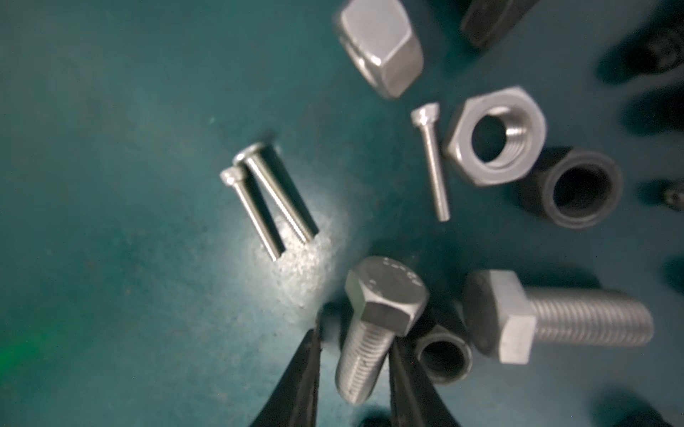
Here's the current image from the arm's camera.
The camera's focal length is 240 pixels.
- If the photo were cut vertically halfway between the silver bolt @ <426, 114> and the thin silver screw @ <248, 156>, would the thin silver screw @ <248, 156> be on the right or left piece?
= left
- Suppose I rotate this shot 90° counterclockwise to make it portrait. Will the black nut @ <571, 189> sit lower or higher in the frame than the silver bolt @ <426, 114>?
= higher
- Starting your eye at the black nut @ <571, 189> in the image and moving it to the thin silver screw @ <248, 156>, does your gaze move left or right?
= left
